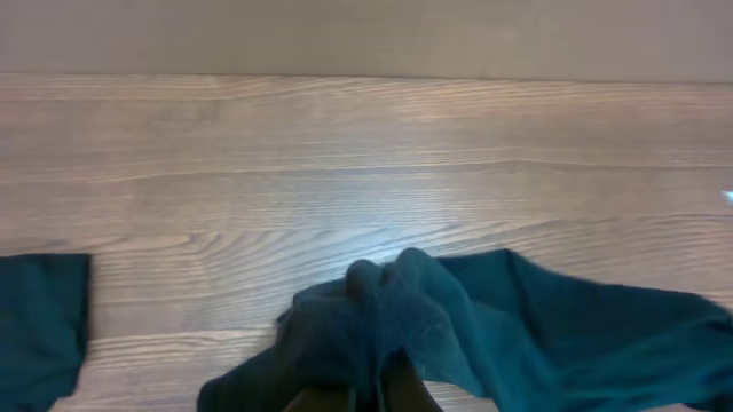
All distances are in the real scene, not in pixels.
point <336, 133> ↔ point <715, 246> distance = 633 mm
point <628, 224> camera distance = 585 mm
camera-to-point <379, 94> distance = 603 mm
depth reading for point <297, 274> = 493 mm
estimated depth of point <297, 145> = 554 mm
